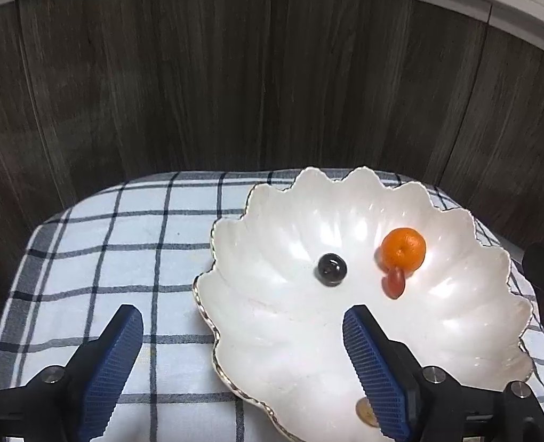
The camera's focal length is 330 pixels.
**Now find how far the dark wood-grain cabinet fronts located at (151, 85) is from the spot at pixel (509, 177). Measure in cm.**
56.1 cm.

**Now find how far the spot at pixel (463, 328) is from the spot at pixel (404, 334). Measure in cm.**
6.4 cm.

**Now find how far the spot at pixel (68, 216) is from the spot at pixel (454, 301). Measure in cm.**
43.6 cm.

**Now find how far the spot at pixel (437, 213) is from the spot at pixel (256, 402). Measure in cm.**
26.3 cm.

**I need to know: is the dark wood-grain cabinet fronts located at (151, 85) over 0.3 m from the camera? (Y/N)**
Y.

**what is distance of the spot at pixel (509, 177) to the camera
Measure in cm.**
41.1 cm.

